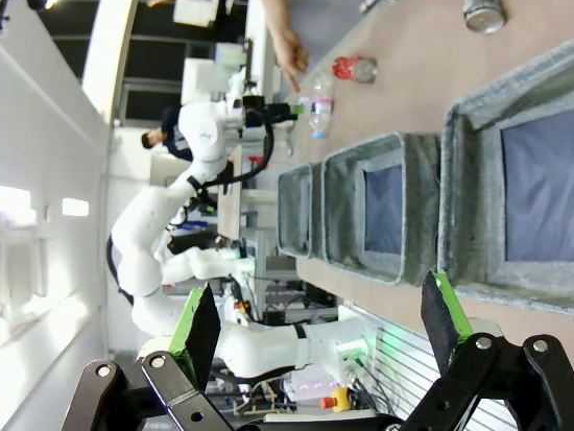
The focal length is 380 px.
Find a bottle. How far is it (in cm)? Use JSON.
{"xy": [324, 84], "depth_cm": 94.2}
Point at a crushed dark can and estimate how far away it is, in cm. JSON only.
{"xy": [483, 8], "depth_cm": 39.7}
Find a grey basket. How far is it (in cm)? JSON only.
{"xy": [411, 151], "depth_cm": 51.2}
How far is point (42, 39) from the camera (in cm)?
259.5
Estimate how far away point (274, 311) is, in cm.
241.3
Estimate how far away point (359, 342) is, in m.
0.989
